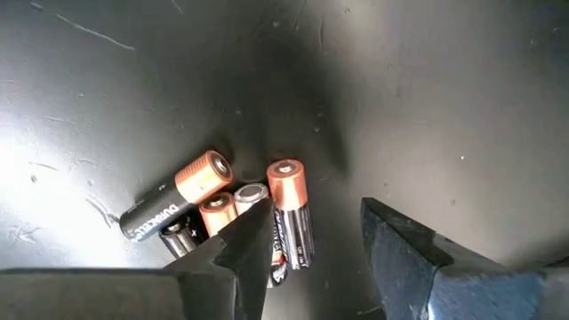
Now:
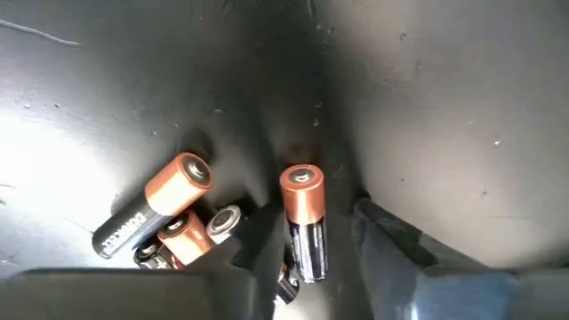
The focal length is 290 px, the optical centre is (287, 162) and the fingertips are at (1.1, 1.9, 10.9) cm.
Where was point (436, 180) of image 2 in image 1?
[413, 187]
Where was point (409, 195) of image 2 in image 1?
[391, 198]
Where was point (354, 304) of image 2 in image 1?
[337, 297]
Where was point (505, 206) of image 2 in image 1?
[468, 216]
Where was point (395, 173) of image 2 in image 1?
[379, 178]
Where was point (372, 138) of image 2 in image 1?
[360, 146]
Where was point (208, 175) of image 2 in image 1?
[228, 170]
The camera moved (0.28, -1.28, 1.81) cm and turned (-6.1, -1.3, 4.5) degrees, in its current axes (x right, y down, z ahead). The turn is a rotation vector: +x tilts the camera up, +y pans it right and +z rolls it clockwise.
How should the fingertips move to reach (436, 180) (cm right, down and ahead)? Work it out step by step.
Match in image 1: (413, 187)
Lens distortion: small
Without the rotation = (413, 187) rotated by (6.1, 1.3, -4.5) degrees = (421, 146)
Shift in y = 146 - 180 = -34 px
Pixels from centre = 146 - 162 = -16 px
Depth = (focal length · move down - pixels from centre · move ahead) / shift = (290 · (-1.28) - (-16) · 1.81) / (-34) = (-371.2 - (-28.96)) / (-34) = -342.24 / (-34) = 10.1 cm
Right of the camera = (x - centre x) · depth / focal length = (436 - 287) · 10.1 / 290 = 5.2 cm
Down from the camera = (y - centre y) · depth / focal length = (180 - 162) · 10.1 / 290 = 0.6 cm
Offset = (right, down, depth) - fingertips = (5.2, 0.6, 10.1) - (1.1, 1.9, 10.9) = (4.1, -1.3, -0.8) cm
Between the fingers? maybe
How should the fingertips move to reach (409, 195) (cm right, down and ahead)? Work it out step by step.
Match in image 1: (391, 198)
Lens distortion: small
Without the rotation = (391, 198) rotated by (6.1, 1.3, -4.5) degrees = (399, 159)
Shift in y = 159 - 195 = -36 px
Pixels from centre = 159 - 162 = -3 px
Depth = (focal length · move down - pixels from centre · move ahead) / shift = (290 · (-1.28) - (-3) · 1.81) / (-36) = (-371.2 - (-5.43)) / (-36) = -365.77 / (-36) = 10.2 cm
Right of the camera = (x - centre x) · depth / focal length = (409 - 287) · 10.2 / 290 = 4.3 cm
Down from the camera = (y - centre y) · depth / focal length = (195 - 162) · 10.2 / 290 = 1.2 cm
Offset = (right, down, depth) - fingertips = (4.3, 1.2, 10.2) - (1.1, 1.9, 10.9) = (3.2, -0.7, -0.7) cm
Between the fingers? maybe
